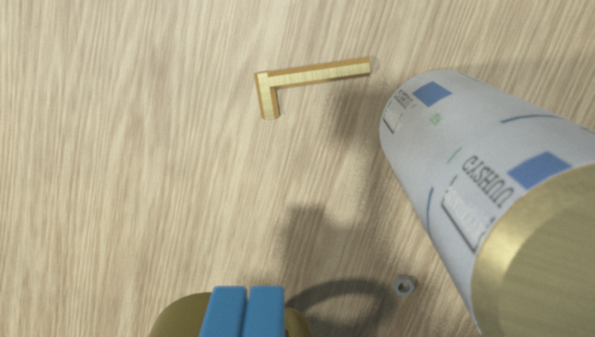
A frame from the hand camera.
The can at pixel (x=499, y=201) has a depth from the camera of 3.7 in.
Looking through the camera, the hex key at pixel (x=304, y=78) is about 8.1 in away.
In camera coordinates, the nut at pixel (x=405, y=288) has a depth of 9.7 in.
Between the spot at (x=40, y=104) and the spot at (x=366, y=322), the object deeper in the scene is the spot at (x=366, y=322).
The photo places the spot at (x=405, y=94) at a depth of 7.6 in.
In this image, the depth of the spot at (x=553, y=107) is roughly 8.5 in.
